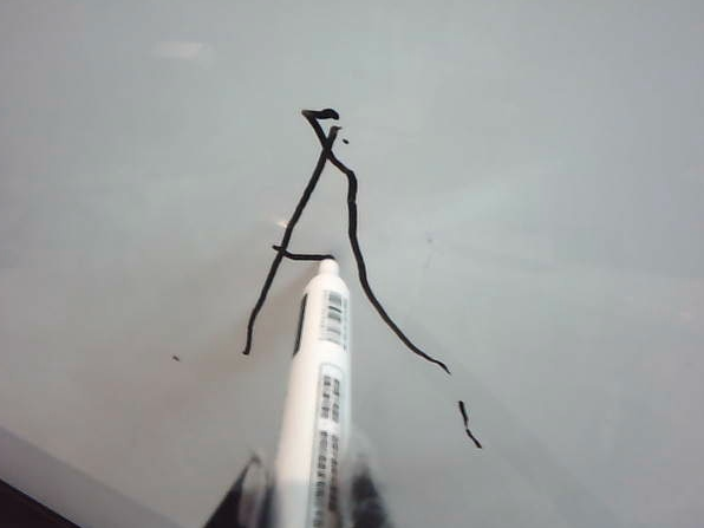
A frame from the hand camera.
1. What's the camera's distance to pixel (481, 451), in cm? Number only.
19.5
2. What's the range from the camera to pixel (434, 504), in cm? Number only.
21.8
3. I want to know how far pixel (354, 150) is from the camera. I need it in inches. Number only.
6.7
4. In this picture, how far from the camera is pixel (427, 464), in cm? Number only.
20.9
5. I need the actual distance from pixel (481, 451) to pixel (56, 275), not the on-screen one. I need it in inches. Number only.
8.3
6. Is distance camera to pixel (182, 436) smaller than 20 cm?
no
